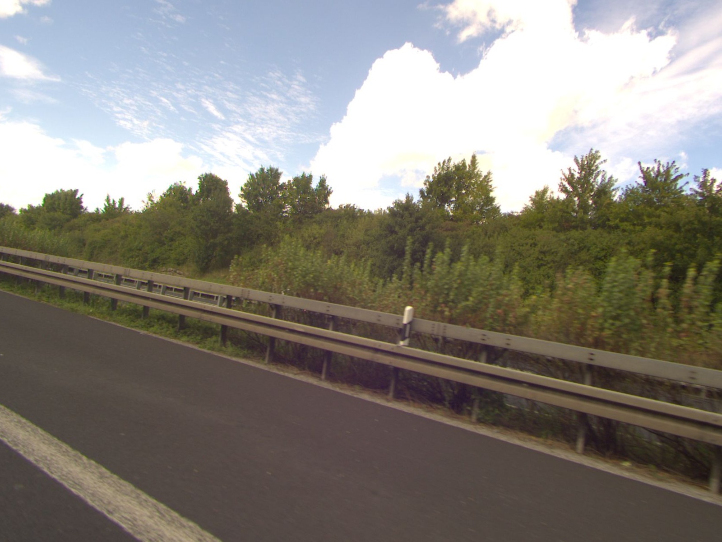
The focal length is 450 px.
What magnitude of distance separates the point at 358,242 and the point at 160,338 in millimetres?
28726

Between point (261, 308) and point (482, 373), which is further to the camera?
point (261, 308)

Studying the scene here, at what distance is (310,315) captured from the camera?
27.6 feet

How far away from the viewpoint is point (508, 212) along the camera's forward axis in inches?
1383

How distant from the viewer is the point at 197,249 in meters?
44.7

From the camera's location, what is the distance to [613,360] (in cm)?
512

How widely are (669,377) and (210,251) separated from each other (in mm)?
43360

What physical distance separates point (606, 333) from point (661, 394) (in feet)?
4.34

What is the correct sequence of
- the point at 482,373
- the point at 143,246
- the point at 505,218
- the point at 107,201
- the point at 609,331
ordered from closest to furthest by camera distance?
1. the point at 609,331
2. the point at 482,373
3. the point at 505,218
4. the point at 143,246
5. the point at 107,201

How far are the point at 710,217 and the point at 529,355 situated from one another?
1974cm

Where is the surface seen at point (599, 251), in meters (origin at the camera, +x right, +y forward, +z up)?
(14.05, 25.78, 1.09)

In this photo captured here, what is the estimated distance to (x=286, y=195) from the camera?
150 feet

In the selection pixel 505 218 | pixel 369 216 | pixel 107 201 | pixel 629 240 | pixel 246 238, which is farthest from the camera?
pixel 107 201

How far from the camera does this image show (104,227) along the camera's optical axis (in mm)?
68809

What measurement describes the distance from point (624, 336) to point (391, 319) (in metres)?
3.11

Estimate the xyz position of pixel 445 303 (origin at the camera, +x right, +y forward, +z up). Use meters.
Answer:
(1.23, 6.47, -0.46)

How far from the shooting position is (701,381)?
465 centimetres

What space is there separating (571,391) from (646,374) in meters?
0.83

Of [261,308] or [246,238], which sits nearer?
[261,308]

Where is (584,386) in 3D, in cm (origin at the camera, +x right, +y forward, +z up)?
(260, 507, -129)

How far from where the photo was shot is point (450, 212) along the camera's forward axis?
38.0 metres

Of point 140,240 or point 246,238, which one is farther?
point 140,240

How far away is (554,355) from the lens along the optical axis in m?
5.46
